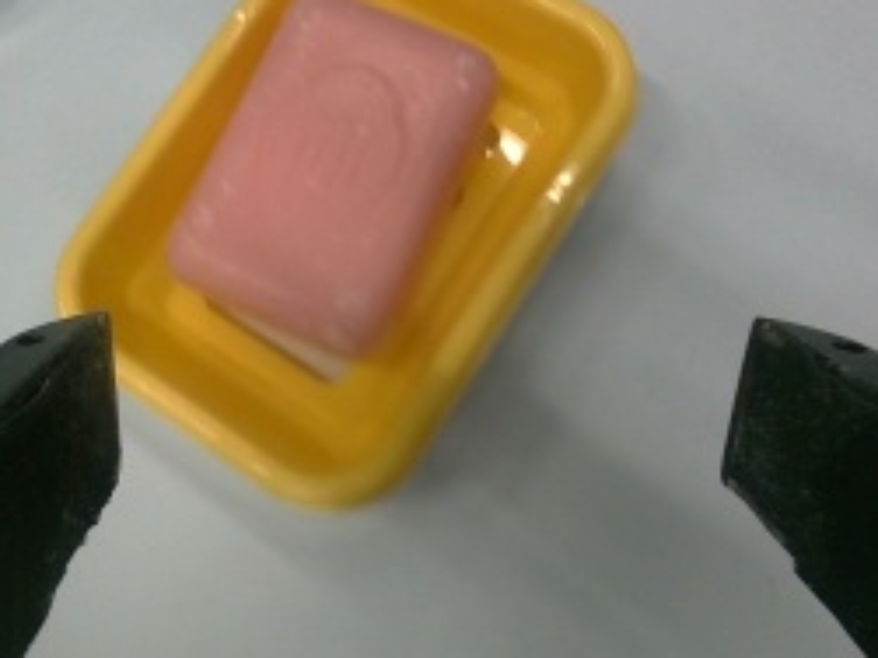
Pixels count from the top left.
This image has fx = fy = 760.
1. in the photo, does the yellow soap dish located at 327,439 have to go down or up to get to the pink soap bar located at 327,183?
up
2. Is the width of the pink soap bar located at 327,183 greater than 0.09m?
No.
